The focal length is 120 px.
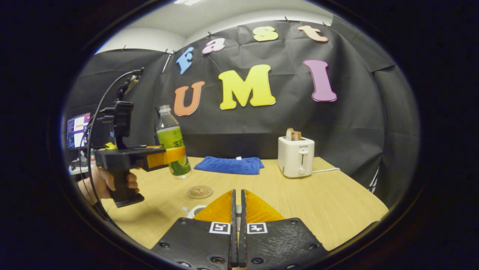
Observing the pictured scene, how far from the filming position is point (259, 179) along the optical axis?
489mm

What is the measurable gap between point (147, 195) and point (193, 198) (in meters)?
0.192

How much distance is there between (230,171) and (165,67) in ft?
5.147

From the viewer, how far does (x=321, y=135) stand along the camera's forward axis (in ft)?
1.924

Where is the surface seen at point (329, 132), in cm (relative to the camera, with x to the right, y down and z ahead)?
(52.6, -9.3, 56.1)

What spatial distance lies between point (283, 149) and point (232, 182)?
0.871ft

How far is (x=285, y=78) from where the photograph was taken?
58.6cm

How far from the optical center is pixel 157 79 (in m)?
1.024

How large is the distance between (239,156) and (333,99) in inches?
28.05

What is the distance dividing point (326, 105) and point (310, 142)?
0.348 m

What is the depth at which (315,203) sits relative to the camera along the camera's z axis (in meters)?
0.262

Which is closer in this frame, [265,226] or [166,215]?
[265,226]

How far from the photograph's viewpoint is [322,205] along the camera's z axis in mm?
242

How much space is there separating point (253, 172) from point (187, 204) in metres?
0.338

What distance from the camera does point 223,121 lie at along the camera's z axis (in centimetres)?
79.6

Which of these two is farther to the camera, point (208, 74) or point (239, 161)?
point (208, 74)

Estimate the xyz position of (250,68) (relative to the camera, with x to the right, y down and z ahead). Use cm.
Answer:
(8.5, -58.9, 66.3)

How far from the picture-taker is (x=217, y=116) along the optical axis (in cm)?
81.2

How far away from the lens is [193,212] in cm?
19.9

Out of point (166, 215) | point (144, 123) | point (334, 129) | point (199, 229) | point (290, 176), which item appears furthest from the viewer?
point (144, 123)

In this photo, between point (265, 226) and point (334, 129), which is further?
point (334, 129)

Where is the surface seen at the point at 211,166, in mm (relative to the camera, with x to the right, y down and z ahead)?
(-140, 122, 646)

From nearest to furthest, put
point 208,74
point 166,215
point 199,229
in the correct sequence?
point 199,229 < point 166,215 < point 208,74
